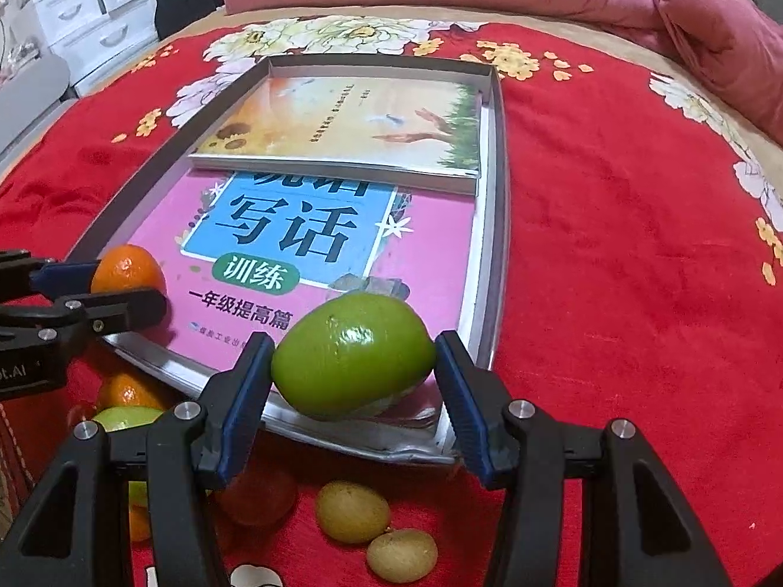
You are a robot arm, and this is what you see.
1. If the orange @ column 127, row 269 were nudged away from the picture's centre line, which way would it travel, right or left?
Left.
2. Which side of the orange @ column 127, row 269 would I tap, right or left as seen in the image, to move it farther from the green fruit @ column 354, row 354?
Right.
